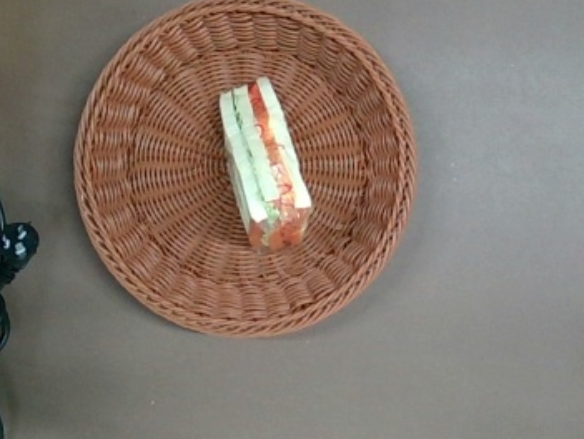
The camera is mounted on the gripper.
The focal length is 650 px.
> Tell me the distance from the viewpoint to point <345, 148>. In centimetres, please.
about 59.1 cm
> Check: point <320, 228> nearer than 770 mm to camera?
yep
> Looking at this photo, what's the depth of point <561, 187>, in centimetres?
about 61.7 cm
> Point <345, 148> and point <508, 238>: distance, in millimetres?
about 180 mm
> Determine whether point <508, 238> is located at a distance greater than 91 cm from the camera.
nope
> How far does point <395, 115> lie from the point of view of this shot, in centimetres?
about 55.7 cm
